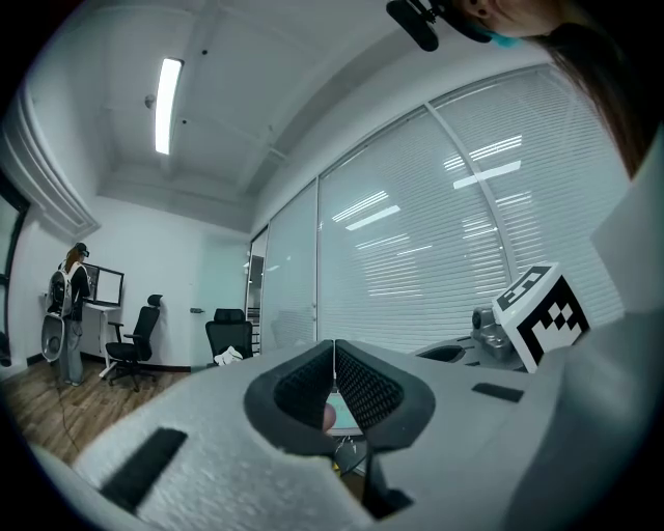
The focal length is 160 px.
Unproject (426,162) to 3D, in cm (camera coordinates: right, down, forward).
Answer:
(53.1, -57.2, 70.9)

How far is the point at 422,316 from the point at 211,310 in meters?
2.830

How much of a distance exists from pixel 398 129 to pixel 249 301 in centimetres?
307.1

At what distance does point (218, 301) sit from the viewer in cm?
222.2

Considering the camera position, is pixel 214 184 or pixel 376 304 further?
pixel 214 184

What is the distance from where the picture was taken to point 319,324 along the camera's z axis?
1066mm

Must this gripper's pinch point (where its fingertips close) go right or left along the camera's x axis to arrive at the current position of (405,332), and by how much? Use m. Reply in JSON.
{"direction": "right", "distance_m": 0.337}

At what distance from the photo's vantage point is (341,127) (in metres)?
1.371

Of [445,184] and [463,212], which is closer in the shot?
[463,212]

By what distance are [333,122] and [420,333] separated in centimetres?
224.6

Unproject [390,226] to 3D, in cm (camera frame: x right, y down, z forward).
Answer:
(32.2, -20.7, 82.3)

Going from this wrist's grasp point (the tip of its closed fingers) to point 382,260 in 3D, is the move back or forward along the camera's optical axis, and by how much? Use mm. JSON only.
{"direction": "forward", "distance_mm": 717}

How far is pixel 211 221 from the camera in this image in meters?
2.355

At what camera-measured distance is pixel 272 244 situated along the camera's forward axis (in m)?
1.928

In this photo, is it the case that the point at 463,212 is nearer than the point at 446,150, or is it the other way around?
the point at 463,212

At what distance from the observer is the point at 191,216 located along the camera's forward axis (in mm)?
2113

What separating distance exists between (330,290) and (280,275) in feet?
2.503

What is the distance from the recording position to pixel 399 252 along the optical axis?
0.764m

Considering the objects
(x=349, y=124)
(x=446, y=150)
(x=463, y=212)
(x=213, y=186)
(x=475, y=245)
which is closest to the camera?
(x=475, y=245)

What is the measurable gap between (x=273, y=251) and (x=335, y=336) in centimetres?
133.0

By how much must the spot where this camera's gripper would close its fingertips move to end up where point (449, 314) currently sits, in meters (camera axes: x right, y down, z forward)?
(0.484, 0.160, 0.439)

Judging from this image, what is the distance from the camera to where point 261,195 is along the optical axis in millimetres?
2873

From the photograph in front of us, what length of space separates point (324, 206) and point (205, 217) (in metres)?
2.436

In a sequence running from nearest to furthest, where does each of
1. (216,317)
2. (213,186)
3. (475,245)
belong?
(475,245) < (216,317) < (213,186)

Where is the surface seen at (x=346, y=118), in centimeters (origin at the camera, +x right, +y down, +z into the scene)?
(15.1, -159.9, 135.1)

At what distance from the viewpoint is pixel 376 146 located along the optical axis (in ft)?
3.272

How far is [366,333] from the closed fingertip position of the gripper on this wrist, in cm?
79.1
